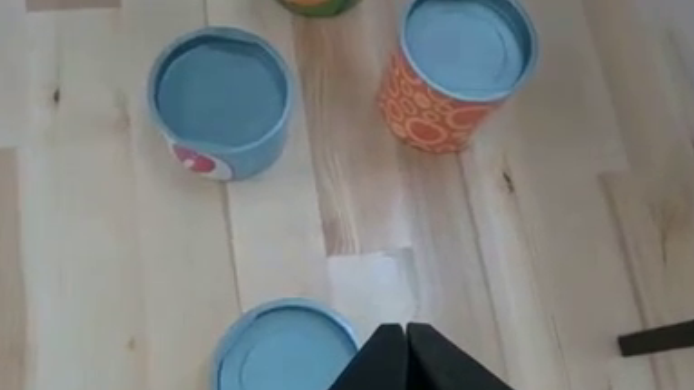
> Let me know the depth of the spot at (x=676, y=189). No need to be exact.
33 cm
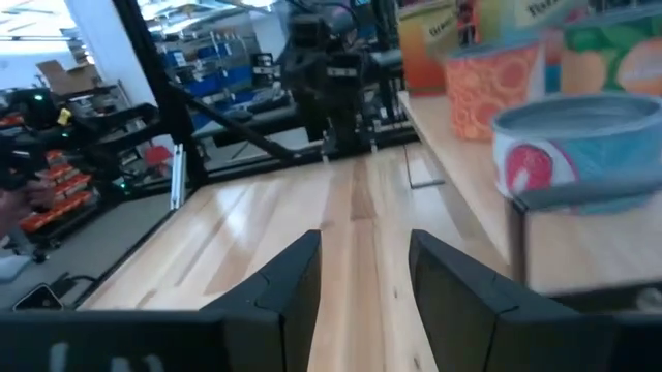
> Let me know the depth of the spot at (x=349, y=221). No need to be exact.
48 cm
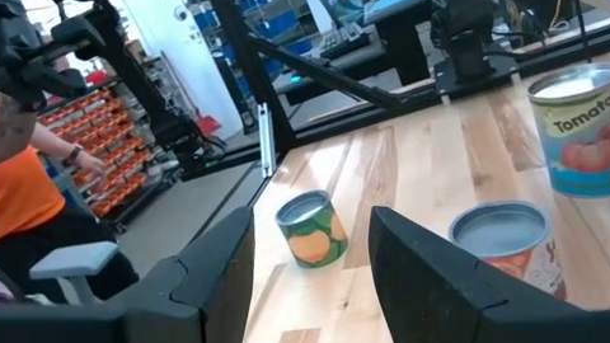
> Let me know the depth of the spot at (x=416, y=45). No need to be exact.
112 cm
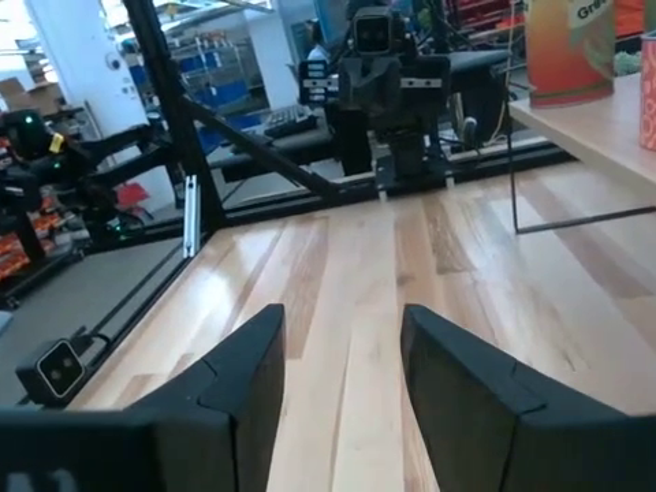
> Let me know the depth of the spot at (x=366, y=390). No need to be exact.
34 cm
